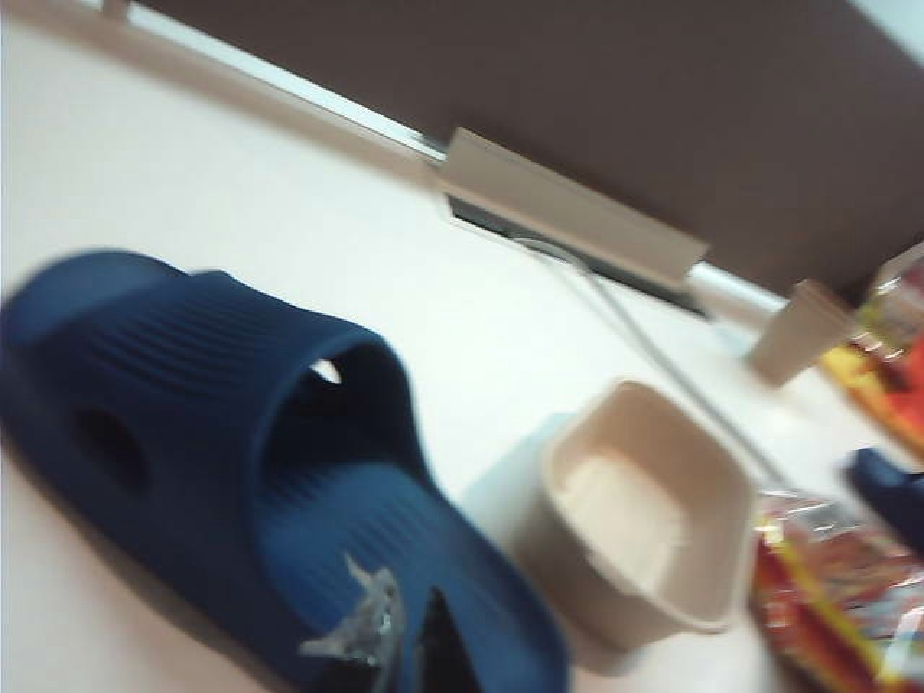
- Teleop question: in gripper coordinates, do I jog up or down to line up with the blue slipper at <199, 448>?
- It's down.
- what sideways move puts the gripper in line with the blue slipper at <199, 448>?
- Approximately 7.6 centimeters to the left.
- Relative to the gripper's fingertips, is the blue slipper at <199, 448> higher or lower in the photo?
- The blue slipper at <199, 448> is higher in the photo.
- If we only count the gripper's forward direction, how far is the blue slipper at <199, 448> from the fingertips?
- Around 9.7 centimeters forward.
